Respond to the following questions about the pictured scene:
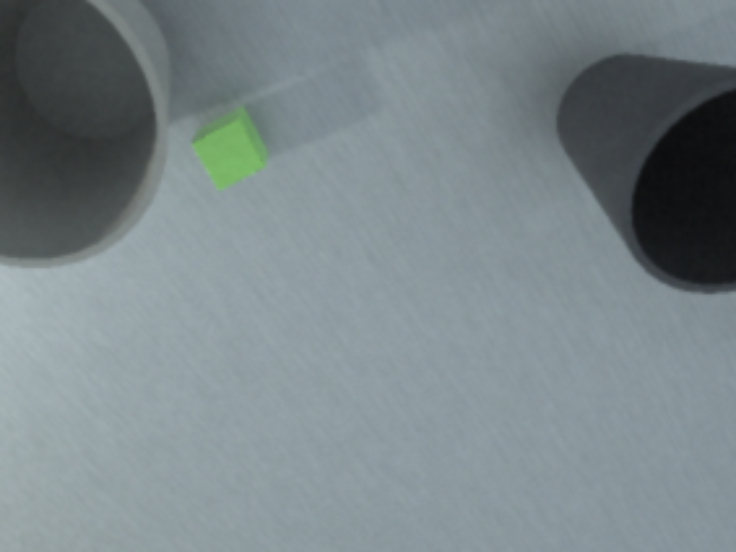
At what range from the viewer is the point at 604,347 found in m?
0.365

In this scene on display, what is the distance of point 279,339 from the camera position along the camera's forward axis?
13.72 inches

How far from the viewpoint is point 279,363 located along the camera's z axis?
13.93 inches

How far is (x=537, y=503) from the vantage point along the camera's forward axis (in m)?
0.403

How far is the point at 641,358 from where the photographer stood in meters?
0.369

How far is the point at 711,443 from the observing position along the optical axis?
1.294ft

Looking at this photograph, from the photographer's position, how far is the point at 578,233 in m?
0.339

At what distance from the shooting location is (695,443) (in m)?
0.394

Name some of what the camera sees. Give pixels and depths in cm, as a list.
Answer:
- block [230, 149]: 28.8 cm
- cup [11, 105]: 27.6 cm
